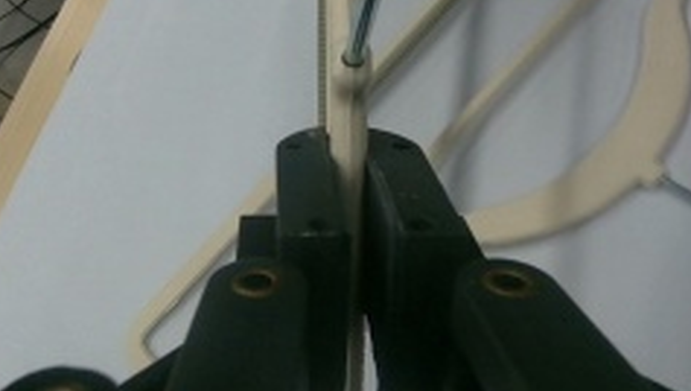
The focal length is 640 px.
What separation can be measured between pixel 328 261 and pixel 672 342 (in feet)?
0.577

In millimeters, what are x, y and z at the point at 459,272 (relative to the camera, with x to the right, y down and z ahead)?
(13, 9, 76)

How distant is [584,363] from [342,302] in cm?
3.1

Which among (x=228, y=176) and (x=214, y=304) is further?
(x=228, y=176)

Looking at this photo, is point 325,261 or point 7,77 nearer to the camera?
point 325,261

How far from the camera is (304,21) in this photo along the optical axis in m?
0.357

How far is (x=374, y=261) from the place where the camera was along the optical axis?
8.8cm

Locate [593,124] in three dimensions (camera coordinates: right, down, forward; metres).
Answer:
(0.097, -0.029, 0.258)

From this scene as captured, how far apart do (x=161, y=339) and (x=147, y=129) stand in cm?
13.5

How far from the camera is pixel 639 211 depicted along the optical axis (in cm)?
23.7

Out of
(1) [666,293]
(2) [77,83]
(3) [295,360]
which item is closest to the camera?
(3) [295,360]

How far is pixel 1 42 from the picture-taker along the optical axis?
1.823 m

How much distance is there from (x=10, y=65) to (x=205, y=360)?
6.501 ft

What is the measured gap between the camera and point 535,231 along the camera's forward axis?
0.813 ft

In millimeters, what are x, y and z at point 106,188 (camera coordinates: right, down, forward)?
(-144, -4, 370)

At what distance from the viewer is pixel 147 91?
0.394 metres

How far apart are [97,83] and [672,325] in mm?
364

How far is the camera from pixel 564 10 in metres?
0.285

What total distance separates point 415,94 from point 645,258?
0.400 feet

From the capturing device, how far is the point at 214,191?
0.331 m

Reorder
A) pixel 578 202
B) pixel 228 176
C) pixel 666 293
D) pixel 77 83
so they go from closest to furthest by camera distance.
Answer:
pixel 666 293, pixel 578 202, pixel 228 176, pixel 77 83

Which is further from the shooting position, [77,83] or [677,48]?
[77,83]

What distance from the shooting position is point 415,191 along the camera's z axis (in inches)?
3.57
